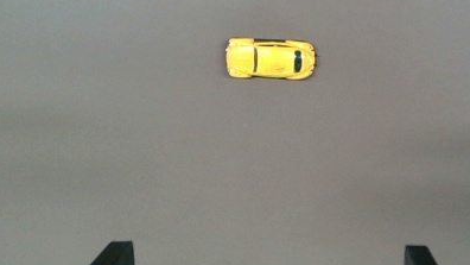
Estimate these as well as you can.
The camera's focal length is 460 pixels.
1. The car @ column 272, row 58: how wide?
Around 43 millimetres, I'd say.
2. Report the depth value at the car @ column 272, row 58.
Somewhere near 531 millimetres.
3. how long is the car @ column 272, row 58
108 millimetres, roughly.
